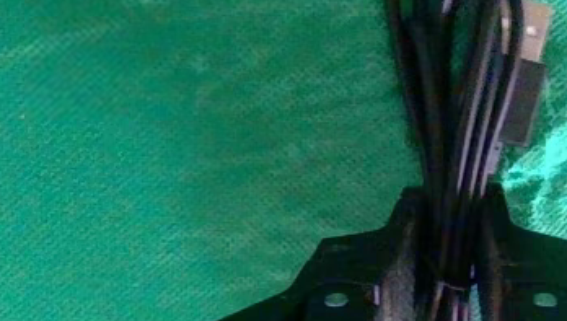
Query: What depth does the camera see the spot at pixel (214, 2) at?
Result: 165 mm
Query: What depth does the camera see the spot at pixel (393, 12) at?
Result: 159 mm
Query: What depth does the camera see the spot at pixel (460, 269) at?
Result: 143 mm
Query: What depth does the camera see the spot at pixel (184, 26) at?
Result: 167 mm
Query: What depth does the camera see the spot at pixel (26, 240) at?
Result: 180 mm
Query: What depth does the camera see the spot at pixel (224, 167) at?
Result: 174 mm
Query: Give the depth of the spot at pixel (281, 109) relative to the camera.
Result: 170 mm
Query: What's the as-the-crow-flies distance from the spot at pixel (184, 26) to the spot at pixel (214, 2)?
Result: 9 mm
